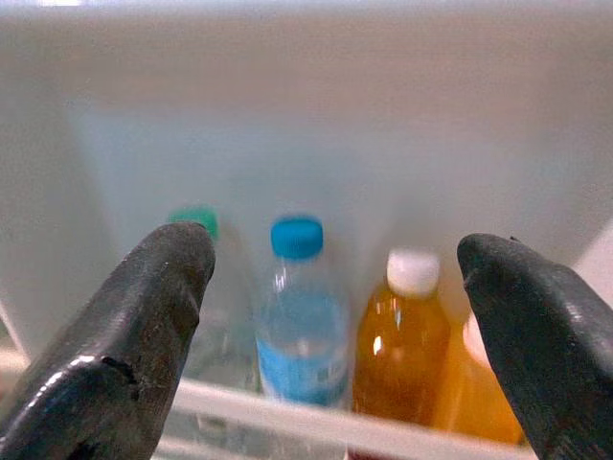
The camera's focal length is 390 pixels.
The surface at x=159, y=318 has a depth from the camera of 6 centimeters.
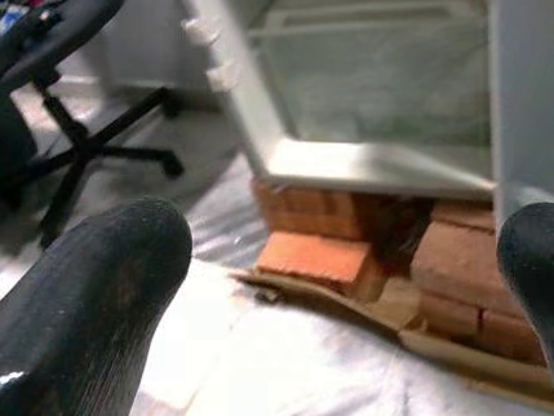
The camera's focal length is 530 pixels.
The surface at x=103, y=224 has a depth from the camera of 8 centimeters.
